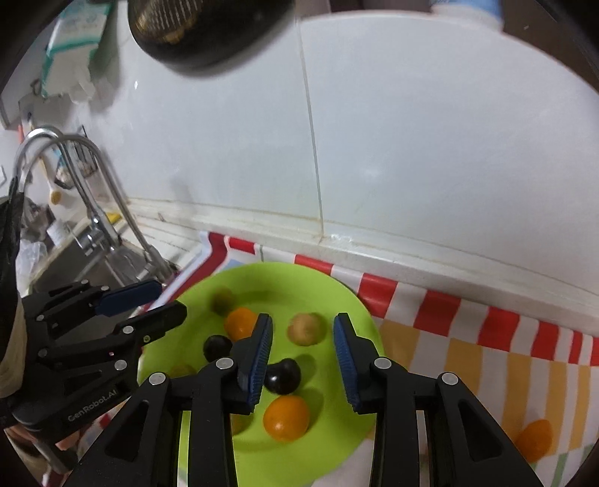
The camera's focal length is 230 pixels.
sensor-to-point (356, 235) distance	8.5 inches
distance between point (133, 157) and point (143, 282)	12.7 inches
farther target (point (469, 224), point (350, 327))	point (469, 224)
